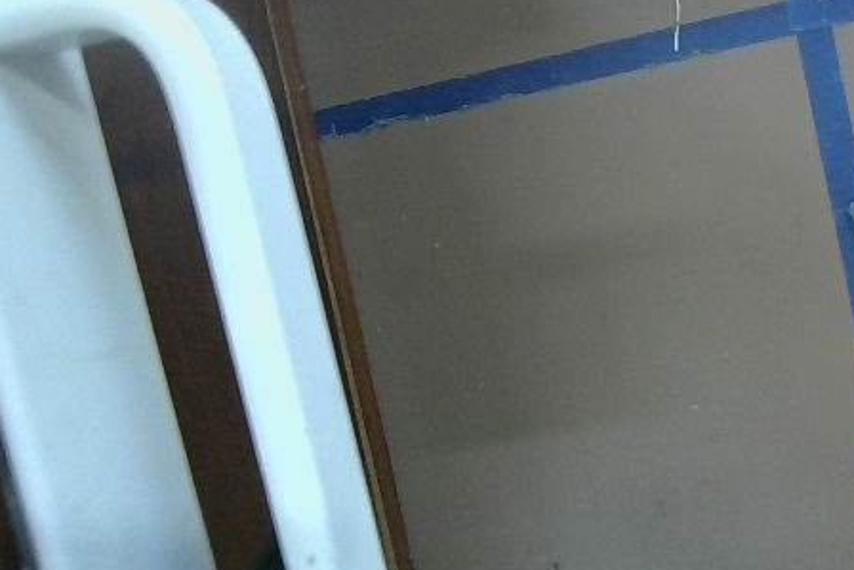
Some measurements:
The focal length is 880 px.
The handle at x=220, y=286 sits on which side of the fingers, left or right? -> left
